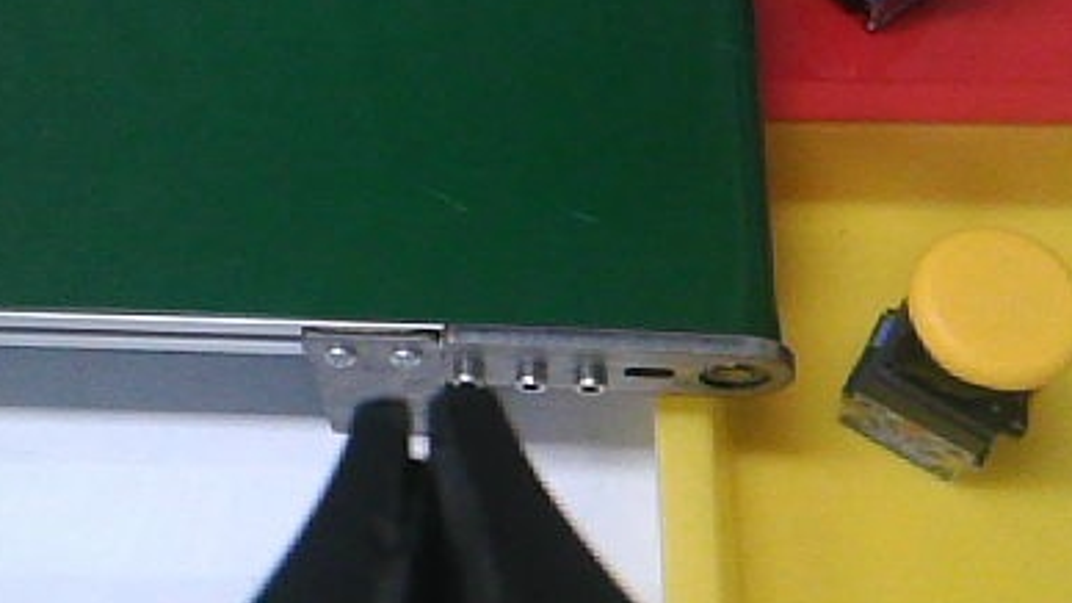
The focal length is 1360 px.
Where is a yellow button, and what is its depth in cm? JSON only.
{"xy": [996, 308], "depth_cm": 30.2}
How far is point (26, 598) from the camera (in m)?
0.360
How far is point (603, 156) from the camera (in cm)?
33.7
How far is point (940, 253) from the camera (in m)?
0.310
